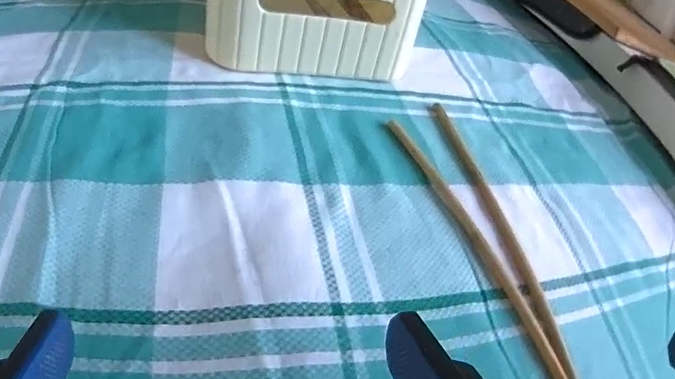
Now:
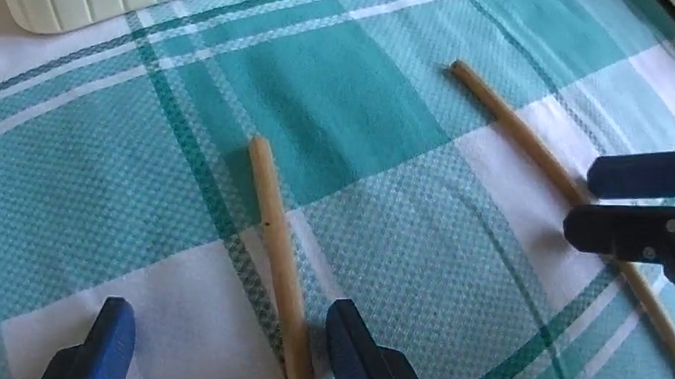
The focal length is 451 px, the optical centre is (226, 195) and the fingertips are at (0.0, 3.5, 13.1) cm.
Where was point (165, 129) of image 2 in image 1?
[286, 132]
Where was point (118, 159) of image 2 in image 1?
[258, 134]
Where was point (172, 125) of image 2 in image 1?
[291, 132]
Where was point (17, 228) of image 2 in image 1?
[188, 148]
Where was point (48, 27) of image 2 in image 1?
[228, 64]
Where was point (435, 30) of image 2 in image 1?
[459, 132]
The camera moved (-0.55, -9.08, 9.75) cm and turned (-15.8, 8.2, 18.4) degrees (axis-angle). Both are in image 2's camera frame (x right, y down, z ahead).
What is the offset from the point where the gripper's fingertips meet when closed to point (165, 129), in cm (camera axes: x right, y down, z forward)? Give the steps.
Same point in image 1: (286, 132)
Lens distortion: small
Corrected for the turn = (286, 132) rotated by (15.8, -8.2, -18.4) degrees = (178, -8)
Parallax in y = -8 − 129 = -137 px
Pixels from centre = -8 − 195 = -203 px
Depth = (focal length × move down − pixels from centre × move ahead) ÷ parallax = (451 × (-9.08) − (-203) × 9.75) ÷ (-137) = (-4095.08 − (-1979.25)) ÷ (-137) = -2115.83 ÷ (-137) = 15.4 cm
Right of the camera = (x − centre x) × depth ÷ focal length = (165 − 226) × 15.4 ÷ 451 = -2.1 cm
Down from the camera = (y − centre y) × depth ÷ focal length = (129 − 195) × 15.4 ÷ 451 = -2.3 cm
Offset = (right, down, depth) − fingertips = (-2.1, -2.3, 15.4) − (0.0, 3.5, 13.1) = (-2.1, -5.8, 2.3) cm
Between the fingers? no
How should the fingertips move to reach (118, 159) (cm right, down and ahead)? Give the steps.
Same point in image 1: (258, 134)
Lens distortion: small
Corrected for the turn = (258, 134) rotated by (15.8, -8.2, -18.4) degrees = (150, 3)
Parallax in y = 3 − 159 = -156 px
Pixels from centre = 3 − 195 = -192 px
Depth = (focal length × move down − pixels from centre × move ahead) ÷ parallax = (451 × (-9.08) − (-192) × 9.75) ÷ (-156) = (-4095.08 − (-1872)) ÷ (-156) = -2223.08 ÷ (-156) = 14.3 cm
Right of the camera = (x − centre x) × depth ÷ focal length = (118 − 226) × 14.3 ÷ 451 = -3.4 cm
Down from the camera = (y − centre y) × depth ÷ focal length = (159 − 195) × 14.3 ÷ 451 = -1.1 cm
Offset = (right, down, depth) − fingertips = (-3.4, -1.1, 14.3) − (0.0, 3.5, 13.1) = (-3.4, -4.6, 1.2) cm
Between the fingers? no
